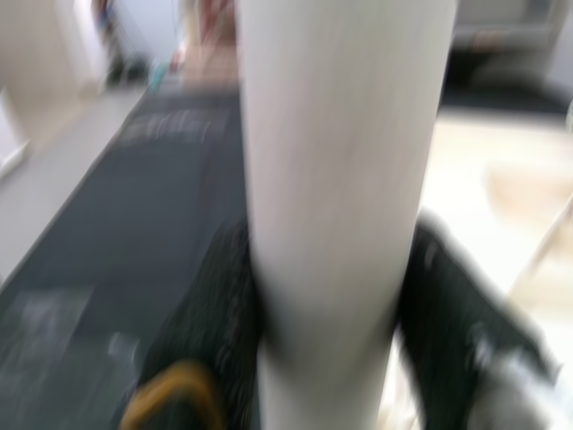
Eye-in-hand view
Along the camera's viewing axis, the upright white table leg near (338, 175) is 0.06 metres out.
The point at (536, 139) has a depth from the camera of 0.48 metres.
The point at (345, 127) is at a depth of 0.06 metres.
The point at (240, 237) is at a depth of 0.08 metres.
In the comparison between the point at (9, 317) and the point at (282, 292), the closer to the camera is the point at (282, 292).
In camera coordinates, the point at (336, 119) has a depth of 0.06 metres.
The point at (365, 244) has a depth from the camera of 0.06 metres.
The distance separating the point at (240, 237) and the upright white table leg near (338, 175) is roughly 0.03 metres.
